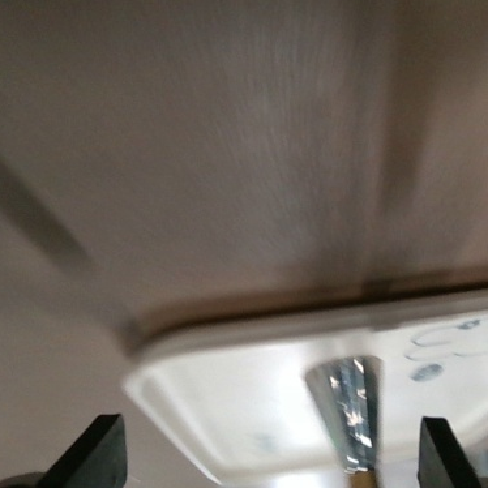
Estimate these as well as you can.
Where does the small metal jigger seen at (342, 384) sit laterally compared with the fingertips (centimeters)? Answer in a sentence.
The lateral move that lines the hand up with the small metal jigger seen at (342, 384) is 2.9 cm to the right.
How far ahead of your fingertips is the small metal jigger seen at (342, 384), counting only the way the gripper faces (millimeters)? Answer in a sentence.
The small metal jigger seen at (342, 384) lies ahead of the gripper tips, along the gripper axis, by 83 mm.
